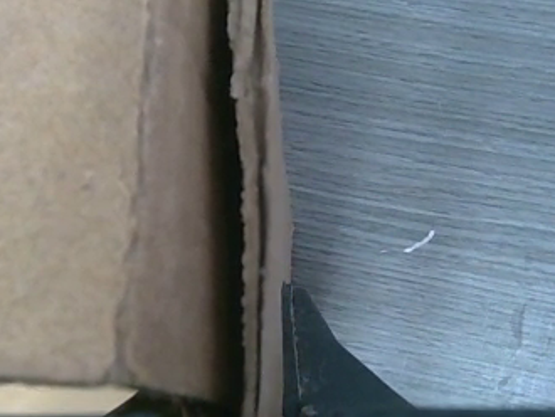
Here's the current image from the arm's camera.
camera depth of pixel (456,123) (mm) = 227
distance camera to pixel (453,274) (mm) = 228
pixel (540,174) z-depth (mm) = 223
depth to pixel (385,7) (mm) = 231
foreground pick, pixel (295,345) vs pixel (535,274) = pixel (295,345)
